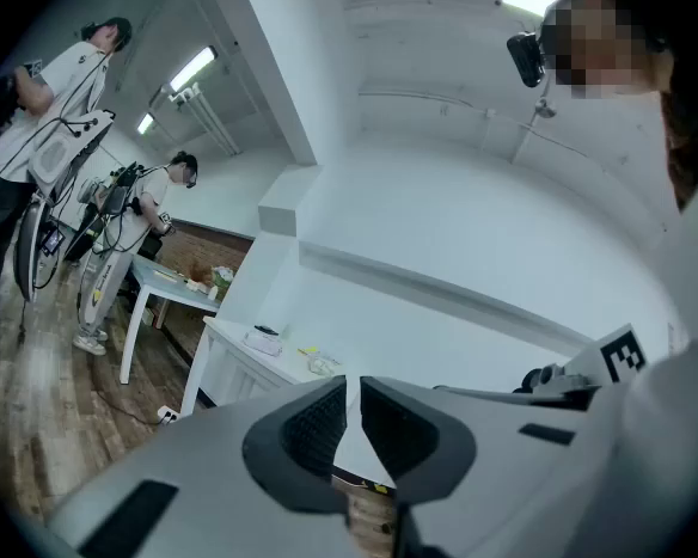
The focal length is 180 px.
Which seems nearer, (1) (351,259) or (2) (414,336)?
(2) (414,336)

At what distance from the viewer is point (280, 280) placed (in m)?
1.292

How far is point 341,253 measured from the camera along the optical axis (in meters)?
1.290

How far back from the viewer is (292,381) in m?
0.579

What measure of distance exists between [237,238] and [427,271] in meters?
1.903

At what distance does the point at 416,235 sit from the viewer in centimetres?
116.5

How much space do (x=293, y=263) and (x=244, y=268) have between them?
415 millimetres

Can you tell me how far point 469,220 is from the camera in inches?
44.54

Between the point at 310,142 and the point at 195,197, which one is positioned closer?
the point at 310,142

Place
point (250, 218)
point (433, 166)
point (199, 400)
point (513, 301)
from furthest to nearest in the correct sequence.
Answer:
1. point (250, 218)
2. point (433, 166)
3. point (199, 400)
4. point (513, 301)

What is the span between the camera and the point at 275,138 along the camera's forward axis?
2.258 m

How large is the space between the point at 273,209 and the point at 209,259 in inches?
46.94

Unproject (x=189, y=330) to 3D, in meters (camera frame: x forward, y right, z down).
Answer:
(1.559, -1.747, 0.546)

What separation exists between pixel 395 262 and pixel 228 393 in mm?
1474

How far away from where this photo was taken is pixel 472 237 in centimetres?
108.1

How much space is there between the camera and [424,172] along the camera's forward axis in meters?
1.372

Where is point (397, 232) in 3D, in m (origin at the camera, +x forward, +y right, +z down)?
(1.203, 0.332, -0.324)

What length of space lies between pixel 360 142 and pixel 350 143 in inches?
4.10

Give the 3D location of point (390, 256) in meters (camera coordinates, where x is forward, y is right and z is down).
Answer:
(1.150, 0.267, -0.149)

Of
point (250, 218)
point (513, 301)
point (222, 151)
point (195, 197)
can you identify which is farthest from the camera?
point (222, 151)

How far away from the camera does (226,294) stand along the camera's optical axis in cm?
130.6

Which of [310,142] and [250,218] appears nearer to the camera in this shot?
[310,142]

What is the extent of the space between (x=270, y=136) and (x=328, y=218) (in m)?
2.196
